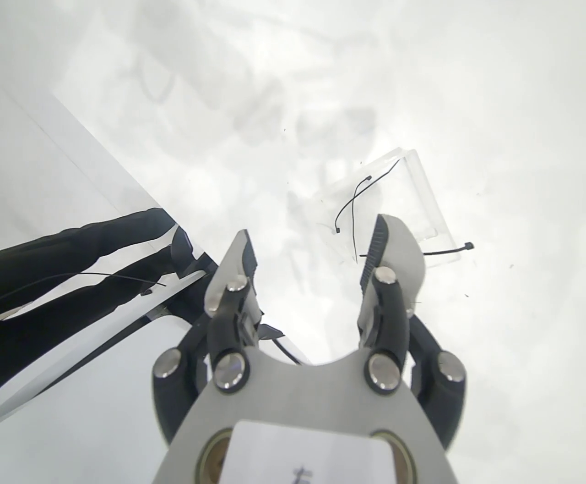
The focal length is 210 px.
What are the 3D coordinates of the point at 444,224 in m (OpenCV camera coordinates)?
(0.124, -0.001, 0.188)

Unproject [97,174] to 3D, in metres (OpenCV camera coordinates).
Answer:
(-1.246, -0.302, 1.190)

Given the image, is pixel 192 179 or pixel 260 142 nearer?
pixel 260 142

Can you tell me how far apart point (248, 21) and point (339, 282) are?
26.2cm

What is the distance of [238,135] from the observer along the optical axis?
207 mm

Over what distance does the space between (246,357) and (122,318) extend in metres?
0.362

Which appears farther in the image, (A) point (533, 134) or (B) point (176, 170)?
(B) point (176, 170)

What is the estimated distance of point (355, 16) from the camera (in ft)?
0.504

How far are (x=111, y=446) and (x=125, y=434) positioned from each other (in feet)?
0.043

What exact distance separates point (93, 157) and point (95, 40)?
1402mm

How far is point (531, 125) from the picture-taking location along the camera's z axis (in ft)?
0.491

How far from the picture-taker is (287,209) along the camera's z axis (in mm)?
224

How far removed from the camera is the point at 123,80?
8.43 inches

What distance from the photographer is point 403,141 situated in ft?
0.568

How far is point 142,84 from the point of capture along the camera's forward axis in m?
0.211

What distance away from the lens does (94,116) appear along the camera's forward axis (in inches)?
9.27

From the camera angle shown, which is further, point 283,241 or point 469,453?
point 469,453
